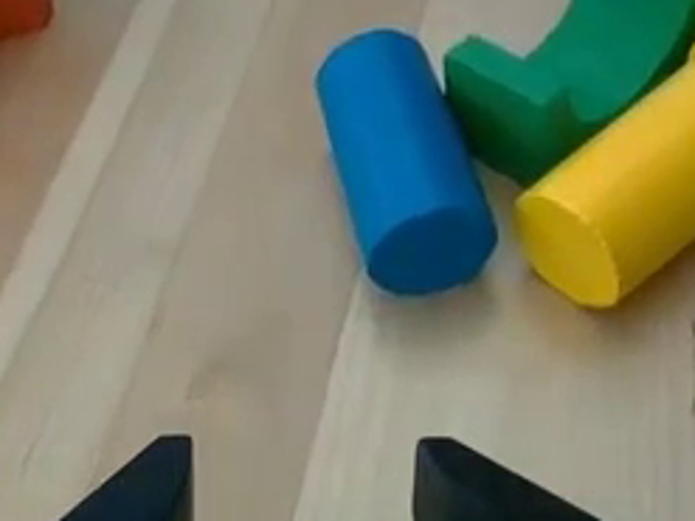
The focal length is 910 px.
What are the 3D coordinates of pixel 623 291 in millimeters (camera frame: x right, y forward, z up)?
(54, 194, -7)

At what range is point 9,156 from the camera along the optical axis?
0.27m

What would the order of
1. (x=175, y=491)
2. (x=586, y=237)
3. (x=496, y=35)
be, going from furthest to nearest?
1. (x=496, y=35)
2. (x=586, y=237)
3. (x=175, y=491)

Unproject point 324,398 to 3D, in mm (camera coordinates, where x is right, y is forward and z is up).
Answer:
(-6, 204, -31)

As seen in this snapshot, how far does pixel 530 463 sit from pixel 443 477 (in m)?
0.10

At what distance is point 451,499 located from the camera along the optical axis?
92 millimetres

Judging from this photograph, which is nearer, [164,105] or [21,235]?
[21,235]

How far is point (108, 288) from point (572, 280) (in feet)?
0.37

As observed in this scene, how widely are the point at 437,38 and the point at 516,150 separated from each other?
0.187 feet

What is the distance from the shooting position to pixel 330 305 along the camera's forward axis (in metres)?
0.22

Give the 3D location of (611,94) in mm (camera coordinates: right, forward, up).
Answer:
(59, 224, 37)

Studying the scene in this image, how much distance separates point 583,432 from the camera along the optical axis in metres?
0.19

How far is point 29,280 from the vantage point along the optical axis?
0.771 ft

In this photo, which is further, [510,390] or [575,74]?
[575,74]

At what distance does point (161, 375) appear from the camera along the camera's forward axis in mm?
212

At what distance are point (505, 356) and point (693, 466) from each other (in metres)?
0.04

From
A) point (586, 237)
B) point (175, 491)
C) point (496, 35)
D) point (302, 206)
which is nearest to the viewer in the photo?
point (175, 491)

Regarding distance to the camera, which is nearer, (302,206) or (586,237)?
(586,237)

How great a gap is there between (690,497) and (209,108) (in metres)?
0.16

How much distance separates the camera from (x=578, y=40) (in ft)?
0.76

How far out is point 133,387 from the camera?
0.21 metres

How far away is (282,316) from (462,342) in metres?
0.04

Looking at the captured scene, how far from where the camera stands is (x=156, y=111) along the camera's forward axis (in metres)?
0.27
